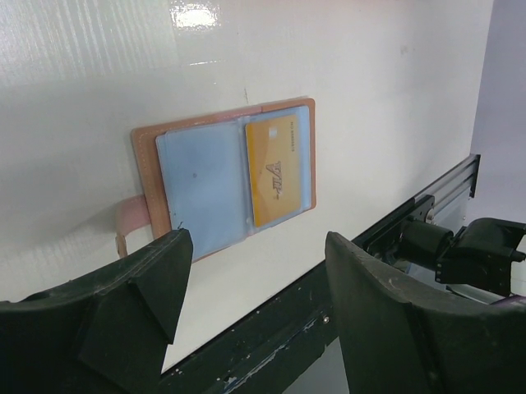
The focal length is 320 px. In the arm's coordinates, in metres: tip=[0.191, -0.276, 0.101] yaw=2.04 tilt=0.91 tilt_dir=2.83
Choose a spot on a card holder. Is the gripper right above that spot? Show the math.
Card holder: pixel (200, 187)
Going straight down, the gripper lands at: (174, 196)
Offset right in the picture ≈ 0.020 m
Offset up in the picture ≈ 0.003 m
Picture right, in the arm's axes = (cos(yaw), sin(yaw)) = (cos(2.04), sin(2.04)) = (-0.452, 0.892)
Picture up, in the arm's axes = (-sin(yaw), cos(yaw)) = (-0.892, -0.452)
Move = offset right · picture right + offset up · picture up = 0.020 · (-0.452, 0.892) + 0.003 · (-0.892, -0.452) = (-0.012, 0.016) m
Goal = tip + move = (0.191, -0.276) + (-0.012, 0.016) = (0.179, -0.260) m
Distance to move = √((-0.012)² + 0.016²) = 0.02000 m
Lined up (within 0.02 m)? 0.02000 ≥ 0.02, so no
